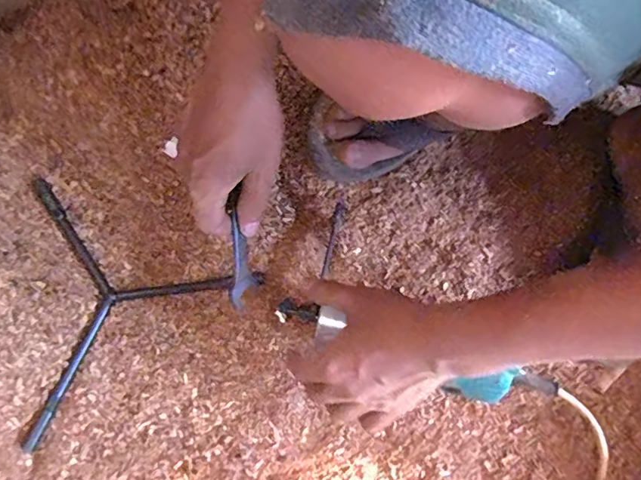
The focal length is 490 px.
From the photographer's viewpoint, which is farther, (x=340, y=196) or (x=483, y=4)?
(x=340, y=196)

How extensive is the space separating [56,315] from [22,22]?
0.321m

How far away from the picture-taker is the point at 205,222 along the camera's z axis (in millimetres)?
361

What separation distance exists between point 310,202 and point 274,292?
0.332 ft

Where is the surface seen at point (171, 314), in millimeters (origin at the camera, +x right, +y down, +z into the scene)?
(-146, 73, 479)

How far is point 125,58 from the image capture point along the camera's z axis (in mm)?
503

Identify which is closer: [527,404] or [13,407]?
[13,407]

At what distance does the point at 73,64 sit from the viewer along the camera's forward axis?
518mm

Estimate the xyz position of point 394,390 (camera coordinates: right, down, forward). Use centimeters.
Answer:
(5.4, 10.9, 35.7)

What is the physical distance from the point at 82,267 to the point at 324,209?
24.6 centimetres

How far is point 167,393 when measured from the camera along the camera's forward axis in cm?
45.6

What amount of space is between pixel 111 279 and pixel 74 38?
0.829ft

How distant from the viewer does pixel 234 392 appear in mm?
466

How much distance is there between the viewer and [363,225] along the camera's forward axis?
0.517 meters

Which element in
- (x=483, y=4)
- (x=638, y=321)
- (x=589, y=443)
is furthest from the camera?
(x=589, y=443)

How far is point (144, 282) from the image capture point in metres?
0.485

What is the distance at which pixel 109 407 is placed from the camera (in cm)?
44.7

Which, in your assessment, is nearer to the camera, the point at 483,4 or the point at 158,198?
the point at 483,4

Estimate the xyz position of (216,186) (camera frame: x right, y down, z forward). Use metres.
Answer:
(-0.072, -0.037, 0.341)

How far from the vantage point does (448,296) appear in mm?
501

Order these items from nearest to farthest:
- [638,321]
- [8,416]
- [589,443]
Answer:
1. [638,321]
2. [8,416]
3. [589,443]

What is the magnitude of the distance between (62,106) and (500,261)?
493 mm

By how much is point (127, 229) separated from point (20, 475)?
235mm
